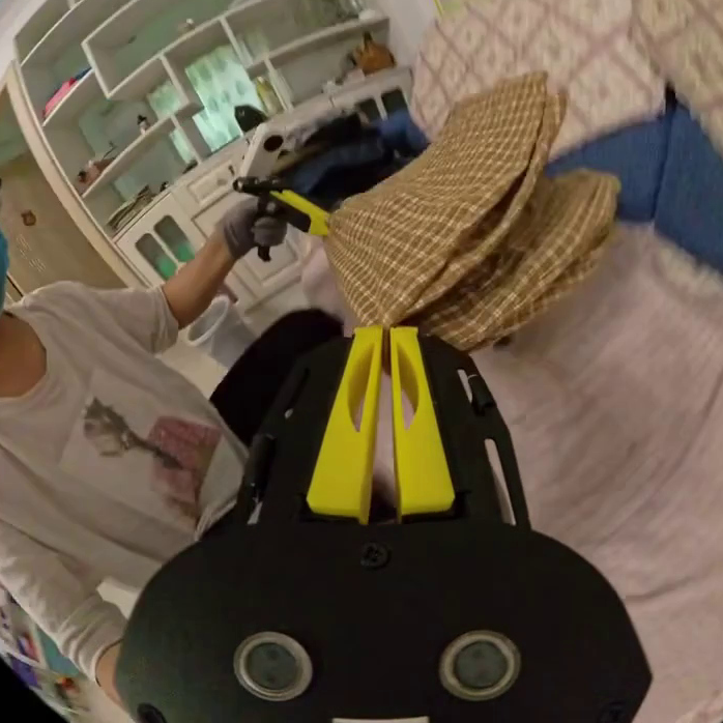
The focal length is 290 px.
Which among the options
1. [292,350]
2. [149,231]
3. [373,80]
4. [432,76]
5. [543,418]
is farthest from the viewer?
[149,231]

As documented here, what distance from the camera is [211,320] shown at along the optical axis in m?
1.705

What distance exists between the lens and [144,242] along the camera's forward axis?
1519mm

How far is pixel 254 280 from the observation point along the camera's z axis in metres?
1.955

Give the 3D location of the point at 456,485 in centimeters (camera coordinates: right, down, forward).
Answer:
(2.2, 3.0, 6.4)

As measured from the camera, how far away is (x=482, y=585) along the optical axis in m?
0.041

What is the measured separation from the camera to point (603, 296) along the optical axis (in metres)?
0.381

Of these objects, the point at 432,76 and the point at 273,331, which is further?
the point at 432,76

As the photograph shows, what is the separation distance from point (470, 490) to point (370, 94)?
6.586ft

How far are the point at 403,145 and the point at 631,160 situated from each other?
1053 millimetres

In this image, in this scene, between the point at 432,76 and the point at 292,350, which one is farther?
the point at 432,76

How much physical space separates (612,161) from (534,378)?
52.1cm

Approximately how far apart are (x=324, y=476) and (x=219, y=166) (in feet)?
6.331

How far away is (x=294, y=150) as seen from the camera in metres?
0.800

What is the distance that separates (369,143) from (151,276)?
1730 mm

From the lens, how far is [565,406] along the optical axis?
33.5 centimetres

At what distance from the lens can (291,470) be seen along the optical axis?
0.070m

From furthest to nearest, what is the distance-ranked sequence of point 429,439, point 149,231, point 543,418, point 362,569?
point 149,231 > point 543,418 > point 429,439 > point 362,569

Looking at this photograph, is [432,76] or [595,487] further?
[432,76]

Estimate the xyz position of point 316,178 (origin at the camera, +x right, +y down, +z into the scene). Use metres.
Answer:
(-0.170, -0.615, 0.869)

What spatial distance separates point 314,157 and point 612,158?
34.88 inches

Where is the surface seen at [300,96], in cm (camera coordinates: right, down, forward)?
(-48.3, -177.4, 146.0)

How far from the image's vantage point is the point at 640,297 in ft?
1.111
